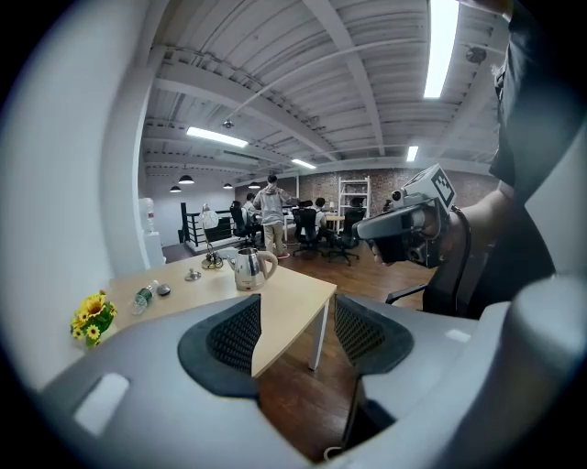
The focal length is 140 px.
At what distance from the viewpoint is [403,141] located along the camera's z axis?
9.112 ft

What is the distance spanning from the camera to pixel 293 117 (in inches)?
93.50

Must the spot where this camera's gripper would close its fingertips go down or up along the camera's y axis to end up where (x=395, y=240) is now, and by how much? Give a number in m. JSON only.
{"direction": "up", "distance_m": 0.040}

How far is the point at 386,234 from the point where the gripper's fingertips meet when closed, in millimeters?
134

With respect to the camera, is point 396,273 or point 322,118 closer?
point 396,273

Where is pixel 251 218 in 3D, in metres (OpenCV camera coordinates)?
(-1.053, -0.324, 3.329)

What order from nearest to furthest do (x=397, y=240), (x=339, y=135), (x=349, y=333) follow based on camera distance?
(x=349, y=333), (x=397, y=240), (x=339, y=135)

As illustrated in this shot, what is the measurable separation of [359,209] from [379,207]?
2642mm

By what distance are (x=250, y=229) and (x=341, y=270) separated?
225.6 cm

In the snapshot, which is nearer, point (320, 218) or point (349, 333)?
point (349, 333)

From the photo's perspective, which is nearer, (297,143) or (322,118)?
(322,118)

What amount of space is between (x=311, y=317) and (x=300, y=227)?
216.2cm

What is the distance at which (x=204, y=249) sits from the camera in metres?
3.184

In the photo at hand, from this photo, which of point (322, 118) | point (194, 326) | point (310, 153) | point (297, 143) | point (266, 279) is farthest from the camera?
point (310, 153)

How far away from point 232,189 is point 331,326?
6512 millimetres

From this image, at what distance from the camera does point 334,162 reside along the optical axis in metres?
4.658

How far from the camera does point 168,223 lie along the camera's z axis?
420.6 cm

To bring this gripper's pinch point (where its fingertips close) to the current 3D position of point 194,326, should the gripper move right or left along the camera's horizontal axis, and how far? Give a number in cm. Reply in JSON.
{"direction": "left", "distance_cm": 5.2}

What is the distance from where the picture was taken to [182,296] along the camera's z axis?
50.2cm

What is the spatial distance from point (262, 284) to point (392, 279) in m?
2.186

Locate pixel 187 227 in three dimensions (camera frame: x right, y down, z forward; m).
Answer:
(-3.182, -0.116, 3.538)

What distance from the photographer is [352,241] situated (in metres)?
2.483

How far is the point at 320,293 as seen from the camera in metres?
0.582

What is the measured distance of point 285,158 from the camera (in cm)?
484.9

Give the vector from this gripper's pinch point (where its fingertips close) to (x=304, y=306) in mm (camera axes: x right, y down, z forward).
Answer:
(33, 242, 395)

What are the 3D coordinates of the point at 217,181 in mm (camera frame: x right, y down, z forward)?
(-3370, -2196, 5467)

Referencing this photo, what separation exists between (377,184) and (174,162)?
21.901 feet
